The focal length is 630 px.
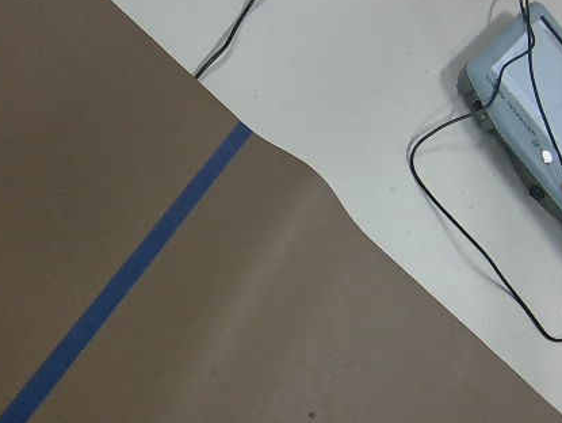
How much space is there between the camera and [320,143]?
55.3 centimetres

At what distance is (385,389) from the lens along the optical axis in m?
0.36

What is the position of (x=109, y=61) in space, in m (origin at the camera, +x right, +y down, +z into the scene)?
(-0.094, -0.082, 0.339)

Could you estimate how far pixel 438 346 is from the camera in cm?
39.2

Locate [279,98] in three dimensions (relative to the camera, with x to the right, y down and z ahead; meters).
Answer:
(-0.001, -0.098, 0.546)

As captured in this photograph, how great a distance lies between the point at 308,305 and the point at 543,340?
0.36 meters

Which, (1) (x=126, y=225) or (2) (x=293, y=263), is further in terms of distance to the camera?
(2) (x=293, y=263)

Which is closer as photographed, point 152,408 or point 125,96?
point 152,408

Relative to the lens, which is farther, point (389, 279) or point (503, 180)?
point (503, 180)

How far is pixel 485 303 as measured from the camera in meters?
0.59

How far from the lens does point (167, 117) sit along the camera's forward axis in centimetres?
34.7

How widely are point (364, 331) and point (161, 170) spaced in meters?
0.15

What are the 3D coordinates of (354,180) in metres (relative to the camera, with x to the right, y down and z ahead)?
(0.064, -0.027, 0.559)

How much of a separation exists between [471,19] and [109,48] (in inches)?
21.21

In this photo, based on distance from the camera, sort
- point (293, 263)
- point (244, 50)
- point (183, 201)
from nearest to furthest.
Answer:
point (183, 201), point (293, 263), point (244, 50)

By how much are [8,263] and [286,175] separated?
0.17 meters

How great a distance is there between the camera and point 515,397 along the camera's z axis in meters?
0.41

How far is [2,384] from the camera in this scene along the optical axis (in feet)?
0.84

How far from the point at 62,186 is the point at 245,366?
0.13m

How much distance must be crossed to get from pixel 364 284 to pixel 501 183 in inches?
13.72

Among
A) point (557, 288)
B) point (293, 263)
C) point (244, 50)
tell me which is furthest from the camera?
point (557, 288)

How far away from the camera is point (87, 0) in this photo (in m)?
0.35

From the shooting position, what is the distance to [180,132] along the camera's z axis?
34.7cm
